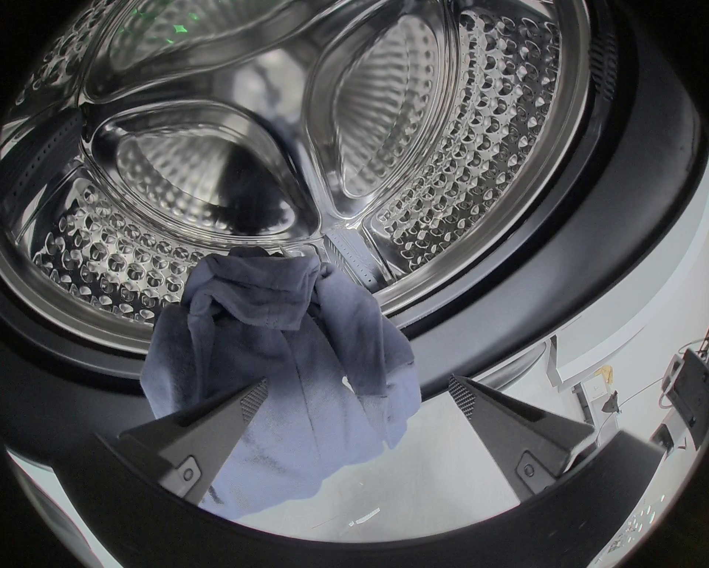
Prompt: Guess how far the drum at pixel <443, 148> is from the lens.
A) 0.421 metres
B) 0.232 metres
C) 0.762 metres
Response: B

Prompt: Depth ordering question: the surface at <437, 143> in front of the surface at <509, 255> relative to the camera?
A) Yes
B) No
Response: B

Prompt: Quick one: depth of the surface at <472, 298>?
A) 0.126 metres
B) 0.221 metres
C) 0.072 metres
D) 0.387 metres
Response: A

